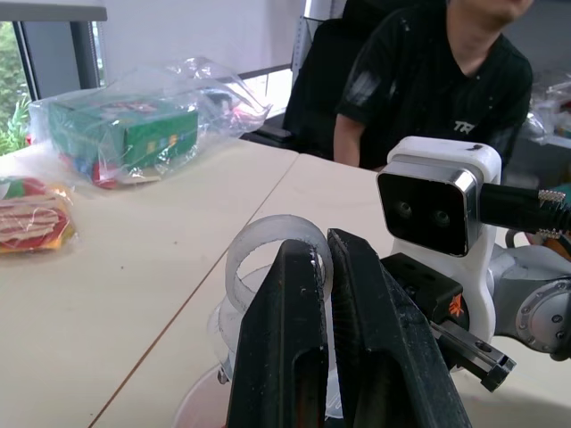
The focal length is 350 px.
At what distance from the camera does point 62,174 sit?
18.99 inches

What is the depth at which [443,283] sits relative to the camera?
15.0cm

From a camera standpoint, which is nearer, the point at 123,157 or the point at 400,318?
the point at 400,318

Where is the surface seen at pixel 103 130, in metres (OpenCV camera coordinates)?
(-0.225, -0.105, 0.429)

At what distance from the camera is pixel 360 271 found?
0.074m

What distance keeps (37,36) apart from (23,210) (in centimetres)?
57.6

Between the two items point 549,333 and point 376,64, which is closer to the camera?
point 549,333

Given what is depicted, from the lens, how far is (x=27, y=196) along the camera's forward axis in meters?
0.354

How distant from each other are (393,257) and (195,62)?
1.847 feet

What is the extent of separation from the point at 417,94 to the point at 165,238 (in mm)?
755

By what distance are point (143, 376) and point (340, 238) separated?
0.752 ft

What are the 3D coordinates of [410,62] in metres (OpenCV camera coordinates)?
(0.313, -0.385, 0.877)

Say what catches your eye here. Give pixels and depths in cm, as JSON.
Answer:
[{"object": "black shirt", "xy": [428, 80], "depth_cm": 87.9}]

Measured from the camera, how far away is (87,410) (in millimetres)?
230

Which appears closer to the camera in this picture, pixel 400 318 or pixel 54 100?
pixel 400 318

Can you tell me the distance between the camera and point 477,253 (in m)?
0.153

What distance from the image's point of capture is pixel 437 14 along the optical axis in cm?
85.9

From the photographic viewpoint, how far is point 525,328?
215 millimetres
